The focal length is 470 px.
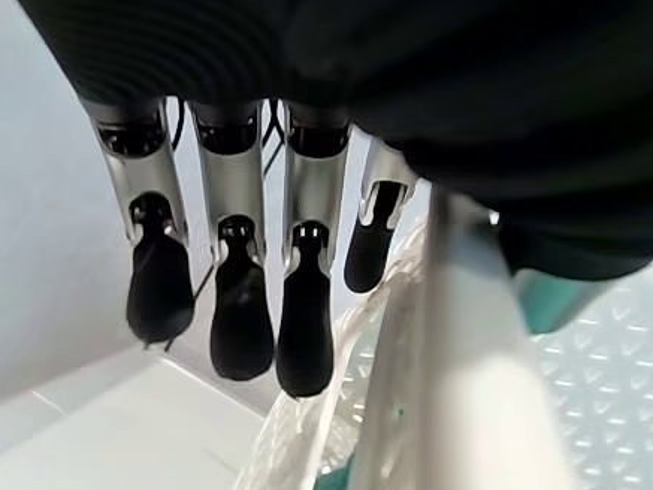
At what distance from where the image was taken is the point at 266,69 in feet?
0.24

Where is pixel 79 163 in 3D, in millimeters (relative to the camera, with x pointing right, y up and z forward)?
(-274, 90, 512)

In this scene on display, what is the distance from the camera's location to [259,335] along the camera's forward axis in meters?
0.11

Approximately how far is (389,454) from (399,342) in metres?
0.03

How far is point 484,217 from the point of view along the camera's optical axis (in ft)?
0.28

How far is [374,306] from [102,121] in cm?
10.6

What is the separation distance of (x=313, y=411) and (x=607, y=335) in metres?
0.15

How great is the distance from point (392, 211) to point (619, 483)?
0.20 meters

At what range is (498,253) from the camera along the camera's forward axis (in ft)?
0.26

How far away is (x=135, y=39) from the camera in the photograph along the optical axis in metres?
0.07

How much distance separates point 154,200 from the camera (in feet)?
0.37

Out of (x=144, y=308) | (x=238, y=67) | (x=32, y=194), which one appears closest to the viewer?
(x=238, y=67)

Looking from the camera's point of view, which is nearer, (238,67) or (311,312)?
(238,67)

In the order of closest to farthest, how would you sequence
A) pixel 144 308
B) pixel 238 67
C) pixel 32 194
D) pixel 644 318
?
pixel 238 67
pixel 144 308
pixel 644 318
pixel 32 194

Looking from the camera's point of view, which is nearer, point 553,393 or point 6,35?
point 553,393

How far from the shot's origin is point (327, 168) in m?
0.12

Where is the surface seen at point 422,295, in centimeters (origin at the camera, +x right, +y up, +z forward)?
(1.5, -0.8, 7.6)

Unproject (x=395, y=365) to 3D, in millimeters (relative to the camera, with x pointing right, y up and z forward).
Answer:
(15, -27, 104)

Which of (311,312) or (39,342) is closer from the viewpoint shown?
(311,312)

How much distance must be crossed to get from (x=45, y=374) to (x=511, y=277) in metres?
0.57

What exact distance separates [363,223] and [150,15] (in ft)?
0.31

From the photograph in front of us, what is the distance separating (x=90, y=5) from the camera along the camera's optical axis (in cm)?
6.4

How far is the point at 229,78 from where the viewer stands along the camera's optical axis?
0.07 metres
